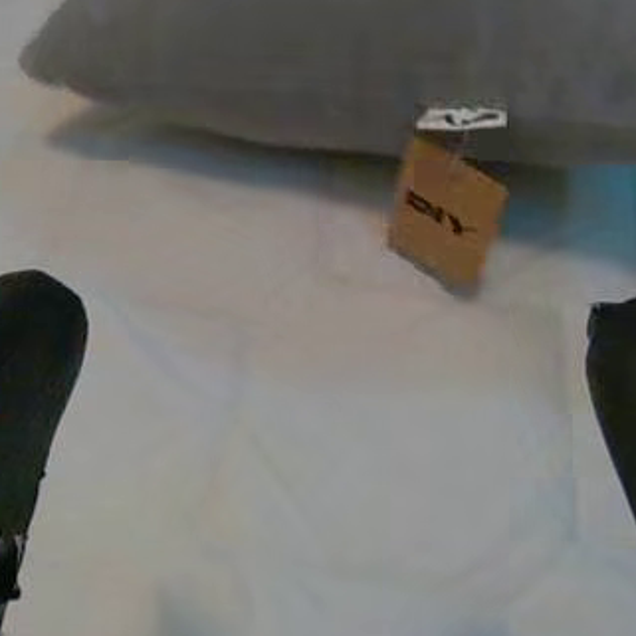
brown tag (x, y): (x=448, y=211)
